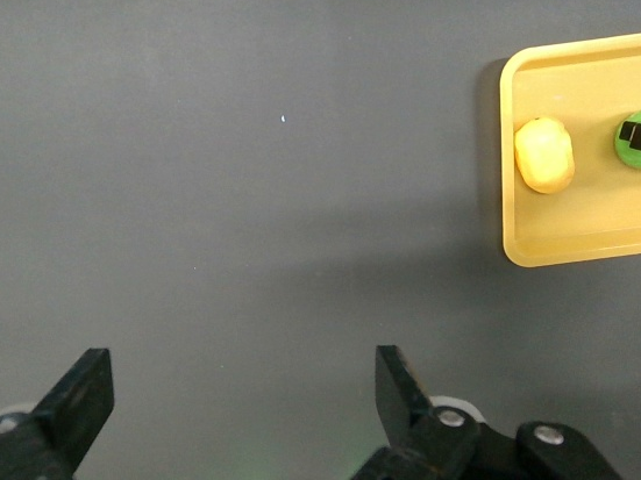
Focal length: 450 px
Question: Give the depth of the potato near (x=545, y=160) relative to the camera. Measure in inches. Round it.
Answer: 20 in

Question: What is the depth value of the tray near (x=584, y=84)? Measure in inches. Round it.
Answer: 21 in

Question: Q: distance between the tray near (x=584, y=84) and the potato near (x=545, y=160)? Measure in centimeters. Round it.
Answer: 12 cm

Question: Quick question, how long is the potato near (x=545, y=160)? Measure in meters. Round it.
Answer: 0.09 m

